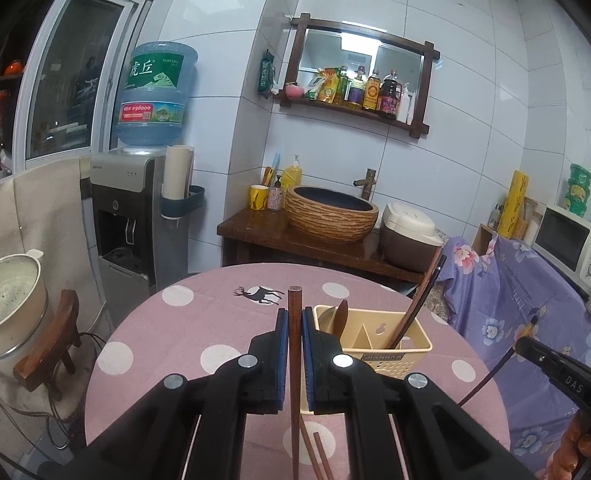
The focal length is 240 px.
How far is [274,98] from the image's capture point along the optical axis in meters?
1.080

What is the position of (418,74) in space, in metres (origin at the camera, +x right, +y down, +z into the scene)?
(0.631, -0.867, 0.904)

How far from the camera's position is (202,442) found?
0.131 feet

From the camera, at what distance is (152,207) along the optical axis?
0.671 metres

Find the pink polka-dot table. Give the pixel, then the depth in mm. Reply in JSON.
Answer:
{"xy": [185, 328], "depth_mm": 382}

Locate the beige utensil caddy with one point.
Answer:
(377, 343)

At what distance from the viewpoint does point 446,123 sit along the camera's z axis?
0.962m

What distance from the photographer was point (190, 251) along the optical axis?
100.2 cm

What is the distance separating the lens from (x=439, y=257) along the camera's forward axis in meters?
0.284

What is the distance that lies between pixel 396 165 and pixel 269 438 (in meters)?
1.208

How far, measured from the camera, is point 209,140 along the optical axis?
81.6 centimetres

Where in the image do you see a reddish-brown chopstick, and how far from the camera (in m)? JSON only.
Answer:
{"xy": [294, 383], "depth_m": 0.121}

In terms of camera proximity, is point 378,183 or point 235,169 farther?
point 378,183

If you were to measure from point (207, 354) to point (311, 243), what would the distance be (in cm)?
57.5

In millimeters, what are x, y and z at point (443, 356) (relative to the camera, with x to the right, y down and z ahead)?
(328, 251, 411)

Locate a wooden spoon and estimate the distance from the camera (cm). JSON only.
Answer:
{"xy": [341, 316], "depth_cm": 27.2}

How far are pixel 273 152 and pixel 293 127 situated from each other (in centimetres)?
16.6

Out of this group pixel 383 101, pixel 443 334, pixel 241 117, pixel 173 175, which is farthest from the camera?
pixel 383 101

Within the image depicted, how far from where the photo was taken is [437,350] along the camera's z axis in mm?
429

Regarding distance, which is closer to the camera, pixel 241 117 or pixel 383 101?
pixel 241 117

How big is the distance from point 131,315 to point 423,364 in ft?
1.915
